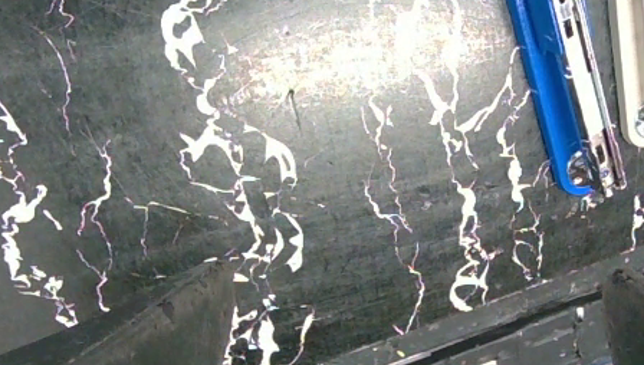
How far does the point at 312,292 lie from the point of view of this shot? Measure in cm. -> Roughly 35.7 cm
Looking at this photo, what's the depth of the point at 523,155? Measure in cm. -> Roughly 35.9 cm
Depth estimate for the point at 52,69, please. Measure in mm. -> Roughly 281 mm
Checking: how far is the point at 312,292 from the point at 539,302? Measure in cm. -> Roughly 16.6 cm
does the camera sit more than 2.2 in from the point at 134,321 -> Yes
